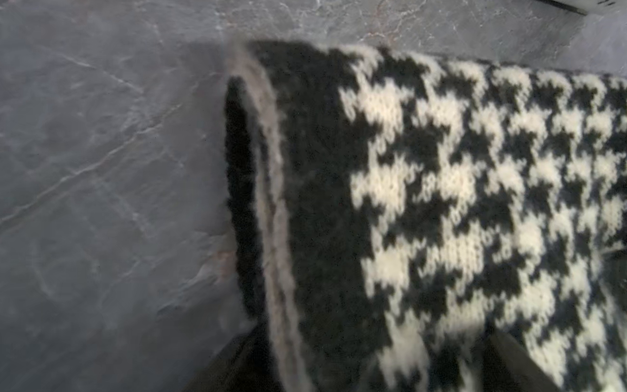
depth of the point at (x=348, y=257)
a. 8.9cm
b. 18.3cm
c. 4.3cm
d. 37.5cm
a
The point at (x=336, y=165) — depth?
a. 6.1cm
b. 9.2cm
b
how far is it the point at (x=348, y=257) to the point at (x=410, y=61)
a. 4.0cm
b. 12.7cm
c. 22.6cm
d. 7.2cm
d
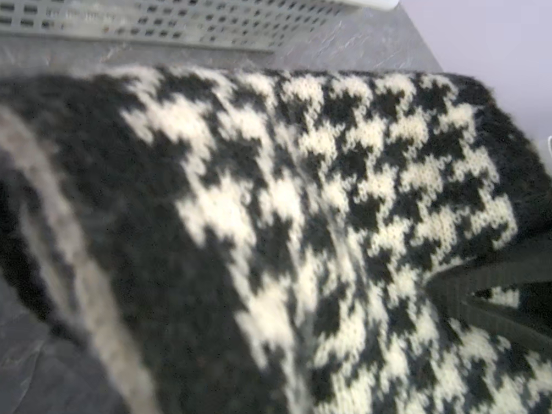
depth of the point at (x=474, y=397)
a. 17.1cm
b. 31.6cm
a
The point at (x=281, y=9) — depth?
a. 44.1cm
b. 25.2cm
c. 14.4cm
b
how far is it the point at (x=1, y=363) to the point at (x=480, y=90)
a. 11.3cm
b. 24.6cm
b
